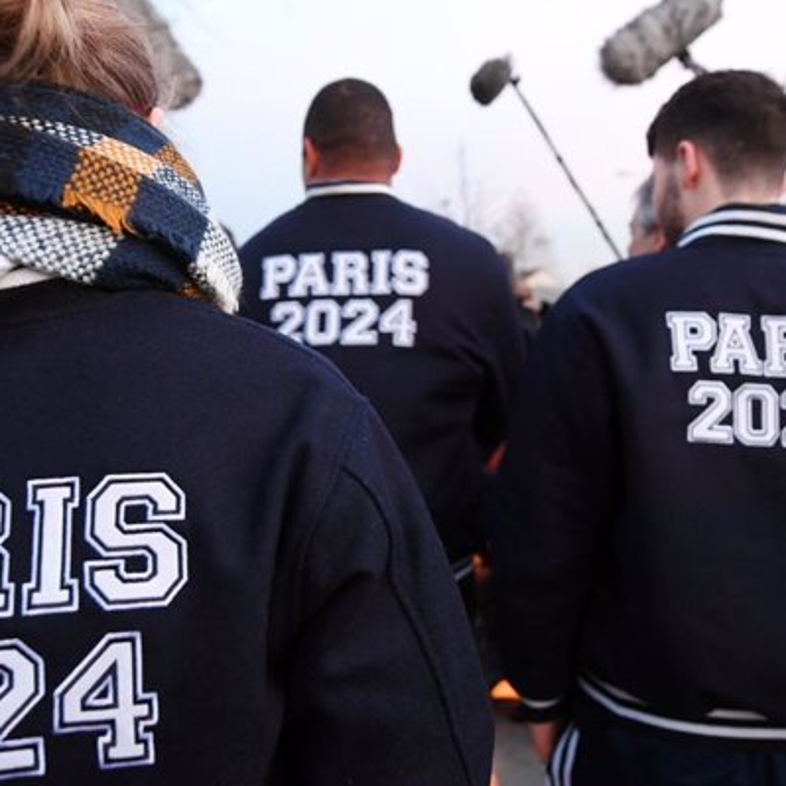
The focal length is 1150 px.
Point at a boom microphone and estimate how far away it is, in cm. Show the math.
Location: (493, 89)
Opposite edges: (485, 64), (621, 259)
Size in the image = sqrt((621 - 485)**2 + (259 - 64)**2) = 238 px
Real size ~ 59.5 cm
Distance = focal length * real size / size in the image = 1150 * 59.5 / 238 = 287.5 cm
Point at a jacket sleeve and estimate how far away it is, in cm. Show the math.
Location: (554, 513)
Opposite edges: (534, 718), (562, 304)
Size in the image = sqrt((562 - 534)**2 + (718 - 304)**2) = 415 px
Real size ~ 54.6 cm
Distance = focal length * real size / size in the image = 1150 * 54.6 / 415 = 151.3 cm
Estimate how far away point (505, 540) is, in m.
1.554
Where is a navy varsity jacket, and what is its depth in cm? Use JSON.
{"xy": [735, 491], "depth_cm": 141.7}
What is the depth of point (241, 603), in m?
0.927
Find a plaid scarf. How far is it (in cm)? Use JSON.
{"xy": [40, 194], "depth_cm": 92.5}
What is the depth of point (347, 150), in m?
2.104
